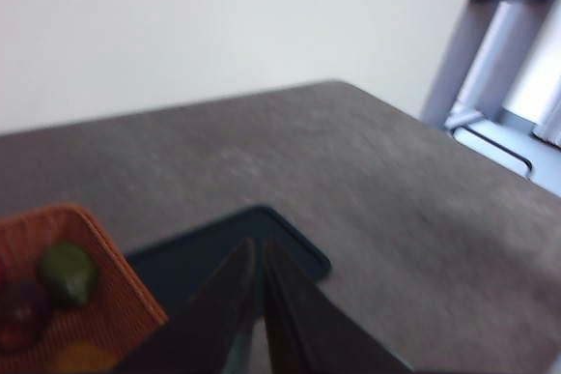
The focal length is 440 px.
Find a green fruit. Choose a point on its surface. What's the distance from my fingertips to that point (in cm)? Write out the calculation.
Where the fingertips would meet: pixel (262, 251), depth ≈ 12.3 cm
Green fruit: pixel (66, 270), depth ≈ 45.7 cm
Ahead = object depth − fingertip depth = 45.7 − 12.3 = 33.4 cm
Right of the fingertips ≈ -20.1 cm
Down from the fingertips ≈ 9.9 cm
Distance = √(ahead² + right² + down²) = √(33.4² + (-20.1)² + 9.9²) = 40.2 cm
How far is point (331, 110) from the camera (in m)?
1.081
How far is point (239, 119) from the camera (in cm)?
95.1
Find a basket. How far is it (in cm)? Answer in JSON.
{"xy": [122, 314], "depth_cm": 45.6}
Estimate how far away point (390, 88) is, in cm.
156.9
